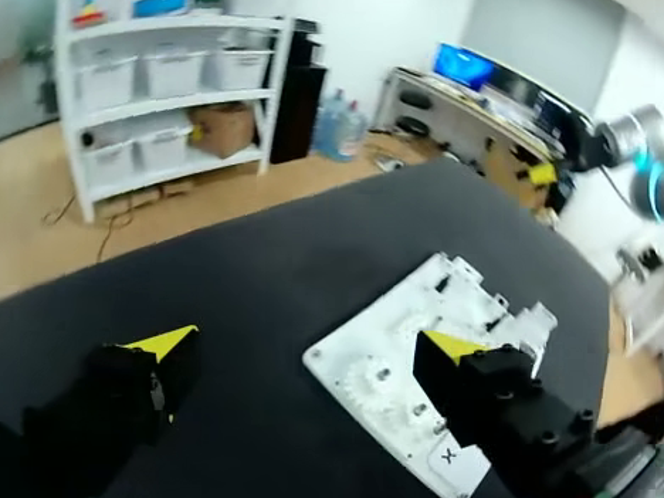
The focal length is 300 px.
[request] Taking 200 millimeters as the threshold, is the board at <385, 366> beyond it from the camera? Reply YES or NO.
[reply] YES
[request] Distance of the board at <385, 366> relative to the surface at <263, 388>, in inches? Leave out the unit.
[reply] 4.7
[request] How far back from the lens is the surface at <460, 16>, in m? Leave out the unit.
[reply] 2.295
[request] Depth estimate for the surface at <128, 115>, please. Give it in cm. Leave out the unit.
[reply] 101.5
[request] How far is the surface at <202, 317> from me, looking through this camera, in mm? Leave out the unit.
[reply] 298
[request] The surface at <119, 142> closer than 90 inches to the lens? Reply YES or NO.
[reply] YES
